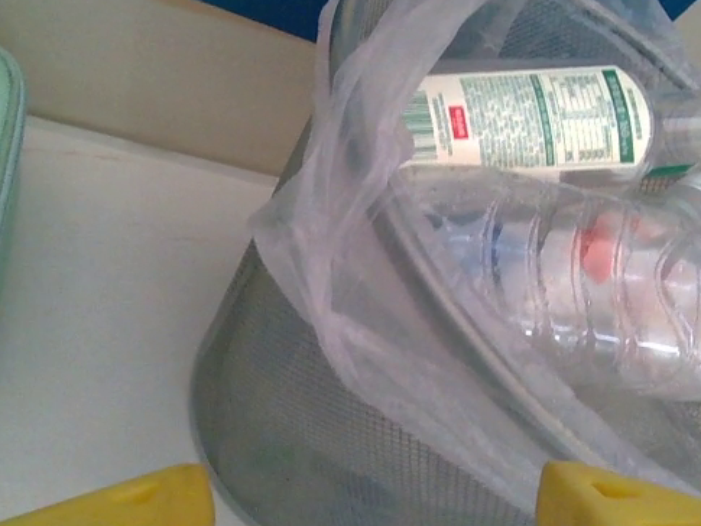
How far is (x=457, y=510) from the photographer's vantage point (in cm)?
20.3

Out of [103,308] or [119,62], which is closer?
[103,308]

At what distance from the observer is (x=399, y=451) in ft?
0.642

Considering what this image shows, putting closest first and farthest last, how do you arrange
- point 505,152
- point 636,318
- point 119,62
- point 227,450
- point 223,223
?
point 636,318 < point 505,152 < point 227,450 < point 119,62 < point 223,223

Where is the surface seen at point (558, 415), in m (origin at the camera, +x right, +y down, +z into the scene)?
(0.050, 0.036, 0.132)

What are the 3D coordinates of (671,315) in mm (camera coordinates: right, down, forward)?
(98, 16, 170)

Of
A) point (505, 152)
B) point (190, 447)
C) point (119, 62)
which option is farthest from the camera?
point (119, 62)

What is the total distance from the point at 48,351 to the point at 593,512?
35.8 cm

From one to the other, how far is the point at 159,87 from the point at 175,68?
2.3cm

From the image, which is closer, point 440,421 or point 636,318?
point 440,421

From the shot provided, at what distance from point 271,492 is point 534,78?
0.233 metres

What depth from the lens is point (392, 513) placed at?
231 mm

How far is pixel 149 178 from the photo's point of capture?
1.482ft

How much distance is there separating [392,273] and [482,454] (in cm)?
4.7

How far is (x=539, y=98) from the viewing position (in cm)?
20.7

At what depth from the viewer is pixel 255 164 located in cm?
51.3

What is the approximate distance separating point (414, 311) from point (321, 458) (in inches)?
5.01

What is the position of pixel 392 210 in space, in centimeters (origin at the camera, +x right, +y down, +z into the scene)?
(1.0, -1.2, 13.3)

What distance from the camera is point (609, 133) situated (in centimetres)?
21.2

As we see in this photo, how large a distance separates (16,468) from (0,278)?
110 mm

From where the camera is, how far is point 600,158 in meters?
0.212

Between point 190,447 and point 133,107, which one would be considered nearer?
point 190,447

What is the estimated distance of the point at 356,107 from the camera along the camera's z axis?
0.147m
